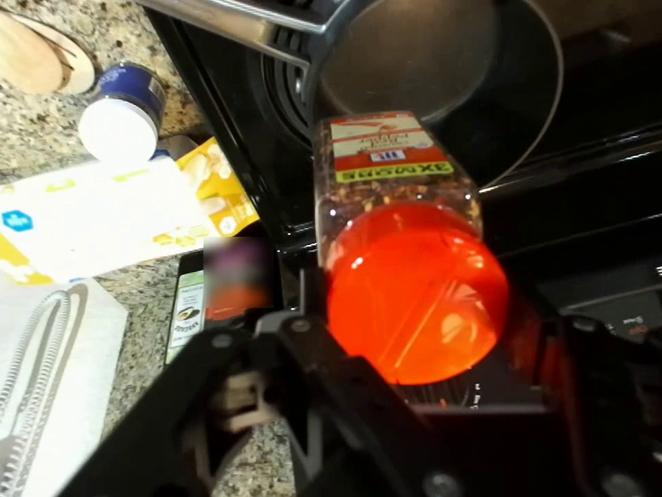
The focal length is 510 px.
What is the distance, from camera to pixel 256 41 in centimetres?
32.1

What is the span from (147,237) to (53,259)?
0.12m

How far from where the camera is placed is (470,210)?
16.8cm

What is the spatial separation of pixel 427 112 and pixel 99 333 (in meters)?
0.58

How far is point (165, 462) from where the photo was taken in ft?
0.27

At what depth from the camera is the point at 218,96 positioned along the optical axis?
0.46 m

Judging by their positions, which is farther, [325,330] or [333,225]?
[333,225]

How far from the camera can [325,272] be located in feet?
0.52

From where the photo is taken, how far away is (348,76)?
1.464 ft

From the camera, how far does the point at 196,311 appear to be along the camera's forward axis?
60.0 cm

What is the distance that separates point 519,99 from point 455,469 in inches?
15.38

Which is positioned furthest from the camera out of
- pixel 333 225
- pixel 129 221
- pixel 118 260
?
pixel 118 260

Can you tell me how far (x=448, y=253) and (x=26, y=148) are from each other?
0.55m

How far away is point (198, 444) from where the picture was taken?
92 millimetres

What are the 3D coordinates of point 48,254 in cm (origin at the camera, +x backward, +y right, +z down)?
(-58.6, -33.1, 0.7)

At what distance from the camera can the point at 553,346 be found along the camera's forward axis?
0.13 m

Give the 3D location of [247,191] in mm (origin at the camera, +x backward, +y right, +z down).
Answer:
(-537, -89, -61)

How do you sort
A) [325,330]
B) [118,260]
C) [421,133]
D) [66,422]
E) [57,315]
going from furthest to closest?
[57,315] > [66,422] > [118,260] > [421,133] > [325,330]

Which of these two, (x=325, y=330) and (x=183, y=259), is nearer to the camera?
(x=325, y=330)

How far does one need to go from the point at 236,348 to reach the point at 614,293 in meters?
0.45

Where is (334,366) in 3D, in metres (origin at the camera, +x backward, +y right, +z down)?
(-0.101, 0.001, 0.023)

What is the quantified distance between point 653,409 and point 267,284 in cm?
47.9

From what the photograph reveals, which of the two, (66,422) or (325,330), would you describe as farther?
(66,422)
